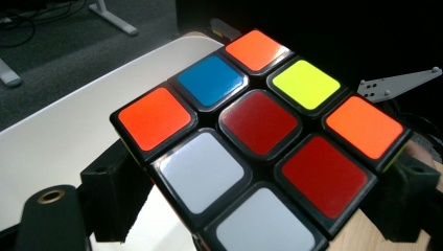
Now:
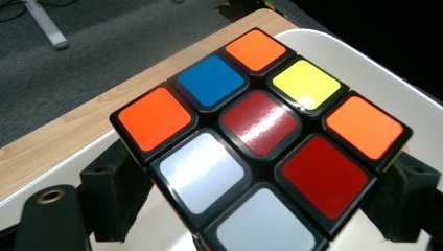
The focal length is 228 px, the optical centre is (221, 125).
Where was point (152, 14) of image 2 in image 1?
[107, 47]
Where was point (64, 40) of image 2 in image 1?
[17, 77]
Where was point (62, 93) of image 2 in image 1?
hidden
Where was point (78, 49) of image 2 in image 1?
[33, 85]
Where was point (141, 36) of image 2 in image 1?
[98, 68]
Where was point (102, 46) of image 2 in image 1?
[59, 80]
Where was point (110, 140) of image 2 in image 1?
[65, 102]
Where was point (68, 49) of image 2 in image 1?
[22, 86]
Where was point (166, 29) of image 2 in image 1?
[122, 60]
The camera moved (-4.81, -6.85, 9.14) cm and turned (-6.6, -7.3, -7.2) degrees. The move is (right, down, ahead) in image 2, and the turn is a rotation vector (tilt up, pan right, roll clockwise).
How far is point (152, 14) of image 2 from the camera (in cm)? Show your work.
Match in image 1: (107, 47)
Lens distortion: small
Without the rotation = (107, 47) rotated by (6.6, 7.3, 7.2) degrees = (149, 9)
Disparity in y = 9 − 14 = -5 px, too small to triangulate
Depth ≈ 137.5 cm
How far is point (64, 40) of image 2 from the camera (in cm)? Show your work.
Match in image 1: (17, 77)
Lens distortion: small
Without the rotation = (17, 77) rotated by (6.6, 7.3, 7.2) degrees = (67, 33)
Disparity in y = 33 − 40 = -7 px, too small to triangulate
Depth ≈ 115.7 cm
